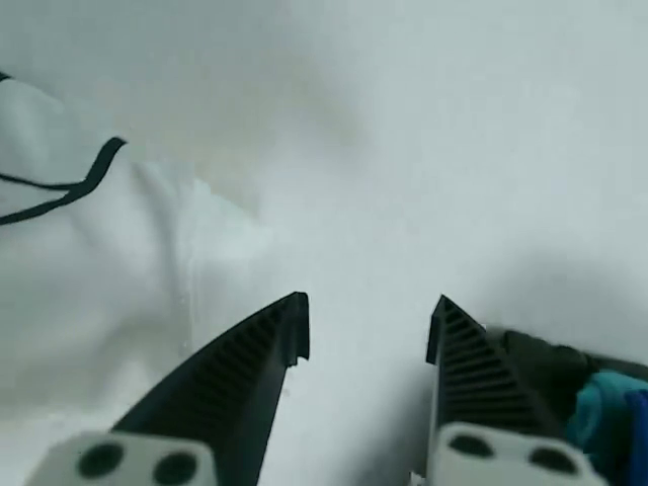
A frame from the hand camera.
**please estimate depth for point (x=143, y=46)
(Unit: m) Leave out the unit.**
0.150

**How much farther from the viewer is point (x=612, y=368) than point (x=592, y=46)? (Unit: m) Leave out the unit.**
0.026

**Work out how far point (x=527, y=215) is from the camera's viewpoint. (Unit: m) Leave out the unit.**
0.181

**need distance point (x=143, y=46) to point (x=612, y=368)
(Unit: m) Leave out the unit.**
0.221

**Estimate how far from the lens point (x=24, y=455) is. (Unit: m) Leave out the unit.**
0.174

